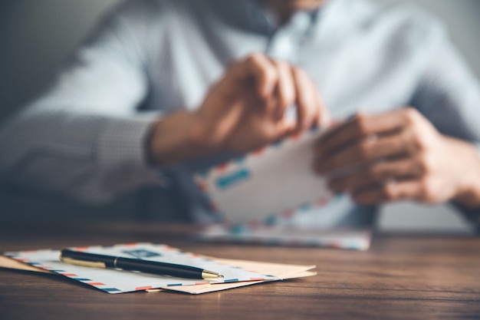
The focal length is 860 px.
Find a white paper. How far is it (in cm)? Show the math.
Location: (136, 278)
Edge pixels: (7, 255), (276, 278)
Size in pixels = √((276 − 7)² + (278 − 255)²) = 270 px
Actual size ≈ 21.8 cm
Distance from the camera = focal length × actual size ÷ size in pixels = 860 × 21.8 ÷ 270 = 69.4 cm
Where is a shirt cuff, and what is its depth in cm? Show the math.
Location: (126, 153)
Edge pixels: (122, 192), (131, 116)
Size in pixels = √((131 − 122)² + (192 − 116)²) = 77 px
Actual size ≈ 10.4 cm
Distance from the camera = focal length × actual size ÷ size in pixels = 860 × 10.4 ÷ 77 = 116.2 cm
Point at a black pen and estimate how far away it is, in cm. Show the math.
Location: (135, 265)
Edge pixels: (60, 255), (222, 276)
Size in pixels = √((222 − 60)² + (276 − 255)²) = 163 px
Actual size ≈ 12.9 cm
Distance from the camera = focal length × actual size ÷ size in pixels = 860 × 12.9 ÷ 163 = 68.1 cm
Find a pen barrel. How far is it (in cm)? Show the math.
Location: (159, 268)
Edge pixels: (115, 262), (201, 273)
Size in pixels = √((201 − 115)² + (273 − 262)²) = 87 px
Actual size ≈ 6.7 cm
Distance from the camera = focal length × actual size ÷ size in pixels = 860 × 6.7 ÷ 87 = 66.2 cm
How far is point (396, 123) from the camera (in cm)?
115.9
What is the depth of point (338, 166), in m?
1.064
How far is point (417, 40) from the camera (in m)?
1.557
